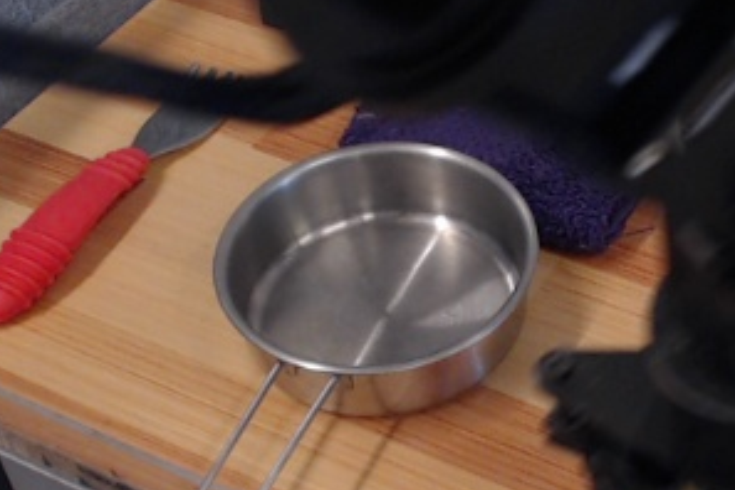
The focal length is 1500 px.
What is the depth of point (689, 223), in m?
0.26
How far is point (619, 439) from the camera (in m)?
0.34
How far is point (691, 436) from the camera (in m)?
0.31
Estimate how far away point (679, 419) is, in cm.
30.3
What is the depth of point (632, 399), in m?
0.33
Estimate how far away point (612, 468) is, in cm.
33.6
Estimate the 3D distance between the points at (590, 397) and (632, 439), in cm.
1.4
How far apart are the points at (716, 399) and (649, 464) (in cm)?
6.9
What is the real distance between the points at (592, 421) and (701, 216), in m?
0.10
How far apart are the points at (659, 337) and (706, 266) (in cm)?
2.9
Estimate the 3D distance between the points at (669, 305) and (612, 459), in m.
0.06
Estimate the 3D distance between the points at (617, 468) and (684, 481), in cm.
1.6
